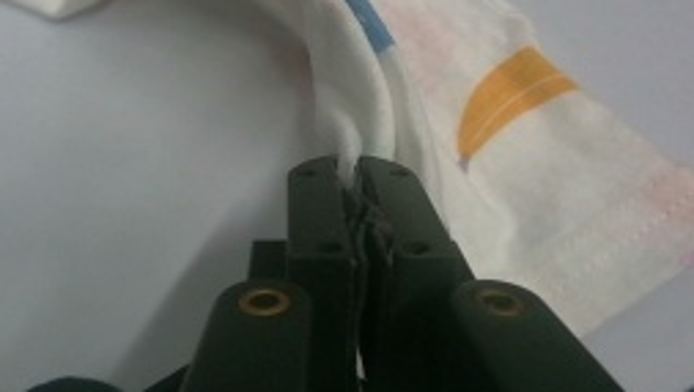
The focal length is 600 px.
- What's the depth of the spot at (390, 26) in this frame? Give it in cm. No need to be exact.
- 14 centimetres
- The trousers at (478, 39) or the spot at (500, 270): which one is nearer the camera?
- The spot at (500, 270)
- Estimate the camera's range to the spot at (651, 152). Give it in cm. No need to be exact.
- 14 centimetres
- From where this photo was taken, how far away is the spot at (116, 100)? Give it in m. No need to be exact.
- 0.12 metres
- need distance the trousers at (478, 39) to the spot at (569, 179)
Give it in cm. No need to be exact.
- 4 centimetres
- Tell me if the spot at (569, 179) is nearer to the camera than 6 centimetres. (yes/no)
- No
